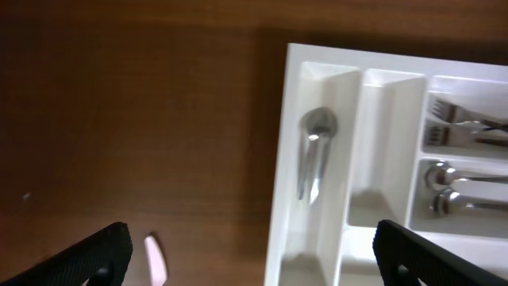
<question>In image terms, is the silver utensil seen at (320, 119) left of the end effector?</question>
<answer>Nope.</answer>
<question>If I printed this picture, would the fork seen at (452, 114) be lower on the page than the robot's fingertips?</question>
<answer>Nope.</answer>
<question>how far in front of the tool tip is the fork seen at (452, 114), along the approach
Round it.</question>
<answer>Roughly 11 inches.</answer>
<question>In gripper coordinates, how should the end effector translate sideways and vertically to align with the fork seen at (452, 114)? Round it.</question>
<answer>Right: 11 inches; down: 2 inches.</answer>
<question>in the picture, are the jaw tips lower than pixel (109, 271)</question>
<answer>Nope.</answer>
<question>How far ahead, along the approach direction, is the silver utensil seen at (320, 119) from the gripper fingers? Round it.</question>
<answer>Roughly 10 inches.</answer>
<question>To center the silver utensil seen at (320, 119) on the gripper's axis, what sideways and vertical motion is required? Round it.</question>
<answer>Right: 4 inches; down: 2 inches.</answer>
